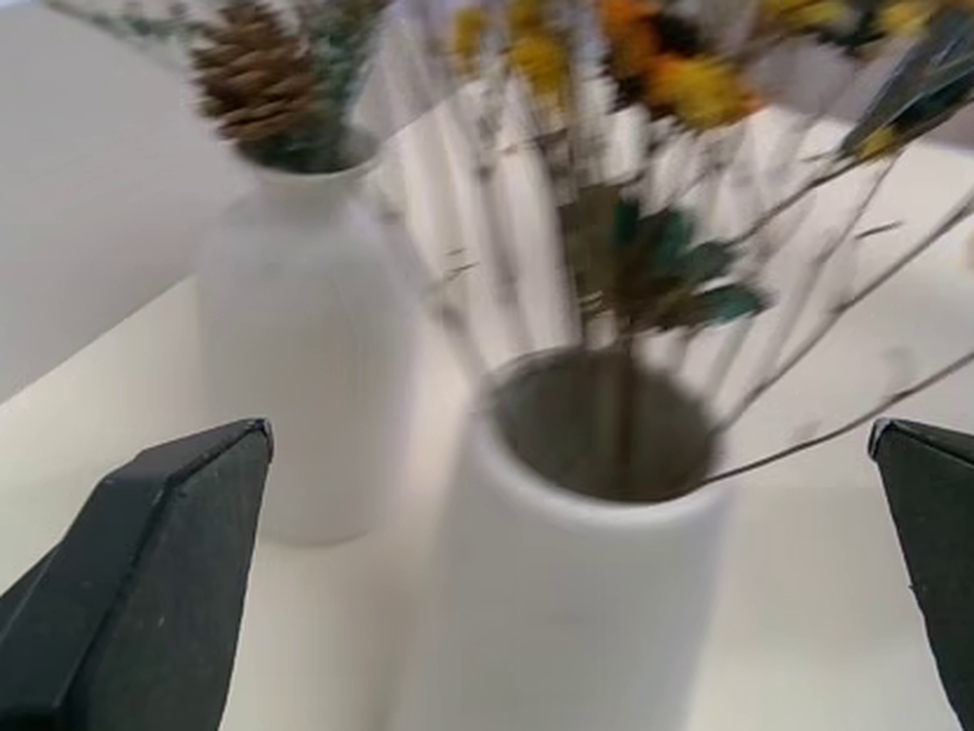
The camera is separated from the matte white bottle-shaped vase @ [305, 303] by 28.5cm.
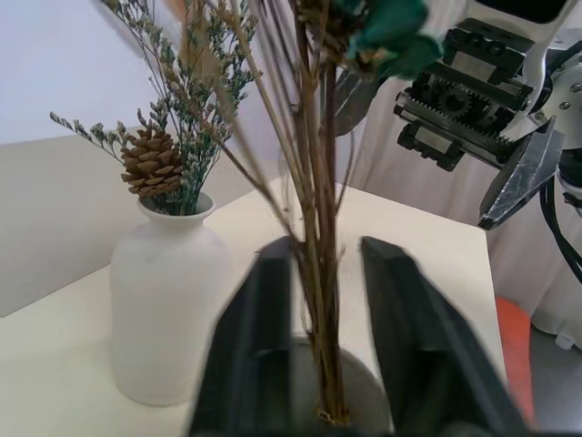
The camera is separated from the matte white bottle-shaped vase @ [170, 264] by 21.3cm.
